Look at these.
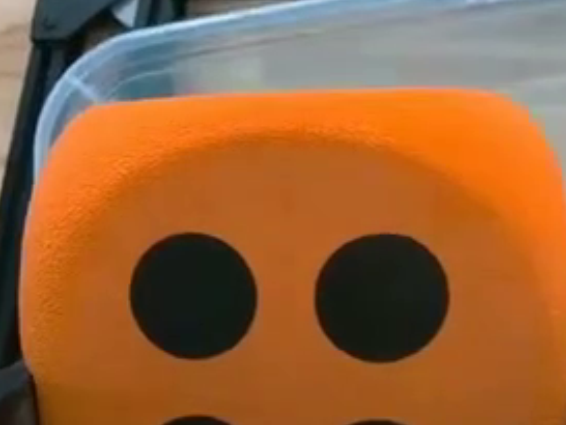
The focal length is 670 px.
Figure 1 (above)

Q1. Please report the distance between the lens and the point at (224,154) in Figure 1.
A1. Roughly 3.4 inches.

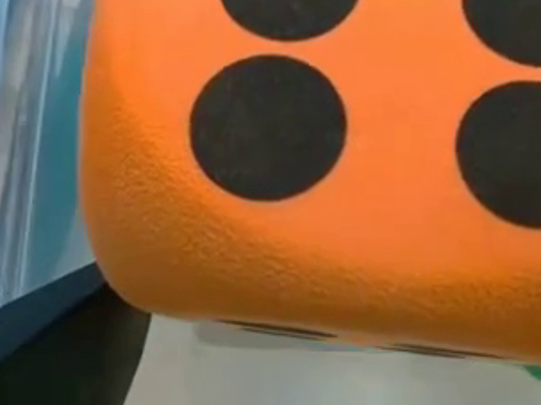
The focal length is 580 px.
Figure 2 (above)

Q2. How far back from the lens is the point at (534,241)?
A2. Roughly 2.3 inches.

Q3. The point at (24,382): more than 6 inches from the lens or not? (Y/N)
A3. N

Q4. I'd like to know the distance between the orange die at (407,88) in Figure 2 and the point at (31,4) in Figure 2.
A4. About 3.7 inches.

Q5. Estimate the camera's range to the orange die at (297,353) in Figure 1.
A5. I'd say 3.4 inches.

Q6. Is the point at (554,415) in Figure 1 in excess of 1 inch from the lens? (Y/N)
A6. Y

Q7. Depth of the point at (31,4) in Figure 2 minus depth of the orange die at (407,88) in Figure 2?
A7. The point at (31,4) in Figure 2 sits 2.4 inches further back.

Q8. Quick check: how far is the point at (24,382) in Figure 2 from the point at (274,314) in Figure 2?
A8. It's about 1.2 inches.

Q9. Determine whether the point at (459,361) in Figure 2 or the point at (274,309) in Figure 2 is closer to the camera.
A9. The nearer one is the point at (274,309) in Figure 2.

